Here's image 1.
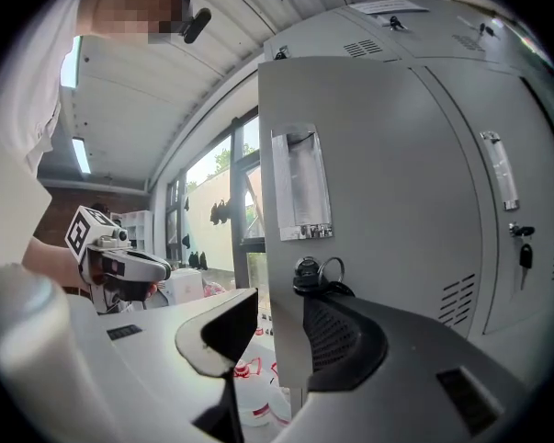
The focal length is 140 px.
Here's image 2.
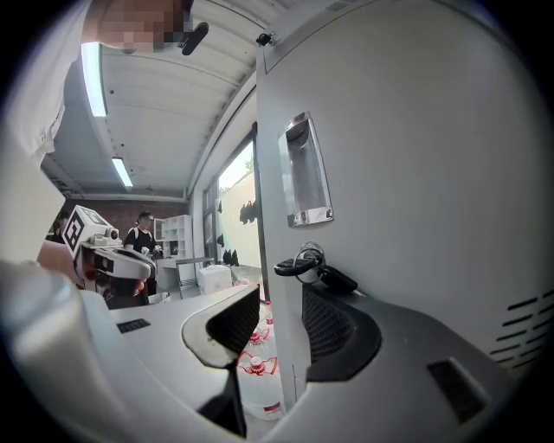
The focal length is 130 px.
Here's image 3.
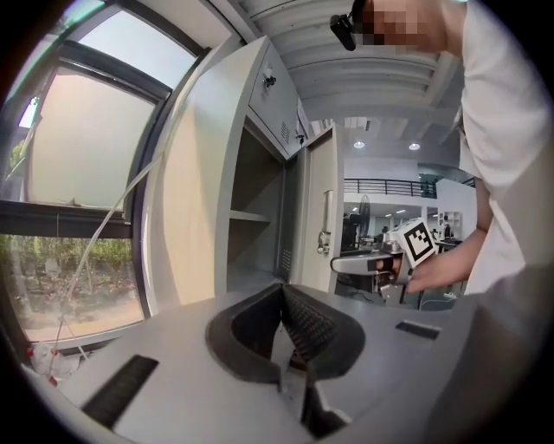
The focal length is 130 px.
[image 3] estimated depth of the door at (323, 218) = 0.28 m
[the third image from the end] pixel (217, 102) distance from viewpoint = 1.25 m
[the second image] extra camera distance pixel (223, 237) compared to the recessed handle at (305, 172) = 2.19 m
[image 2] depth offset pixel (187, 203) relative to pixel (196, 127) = 1.92 m
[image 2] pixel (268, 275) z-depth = 0.14 m
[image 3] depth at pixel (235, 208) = 0.56 m
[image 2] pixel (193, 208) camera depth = 3.05 m
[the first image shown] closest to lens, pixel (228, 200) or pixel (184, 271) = pixel (184, 271)
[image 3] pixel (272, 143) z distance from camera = 0.35 m
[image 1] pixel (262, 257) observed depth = 1.23 m
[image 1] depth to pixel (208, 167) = 1.83 m
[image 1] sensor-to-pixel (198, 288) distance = 1.13 m
